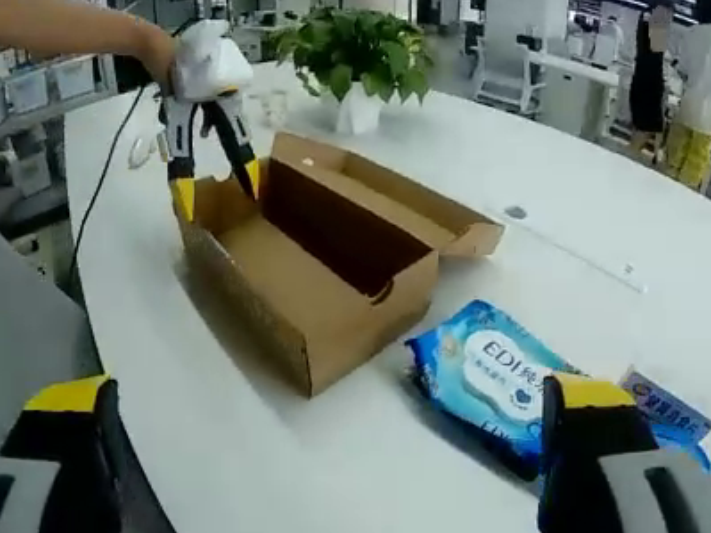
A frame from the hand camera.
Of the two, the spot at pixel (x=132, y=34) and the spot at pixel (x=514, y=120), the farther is the spot at pixel (x=514, y=120).
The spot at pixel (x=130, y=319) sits three hundred sixty-eight millimetres from the camera.
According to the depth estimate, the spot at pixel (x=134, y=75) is two thousand seventy-three millimetres from the camera.
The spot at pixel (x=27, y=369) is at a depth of two hundred twenty-six millimetres.
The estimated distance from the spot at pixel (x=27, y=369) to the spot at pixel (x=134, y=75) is two thousand six hundred sixty-four millimetres.
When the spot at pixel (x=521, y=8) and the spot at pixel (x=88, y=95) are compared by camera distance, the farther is the spot at pixel (x=521, y=8).
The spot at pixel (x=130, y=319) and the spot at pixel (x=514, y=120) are one thousand ninety-two millimetres apart.
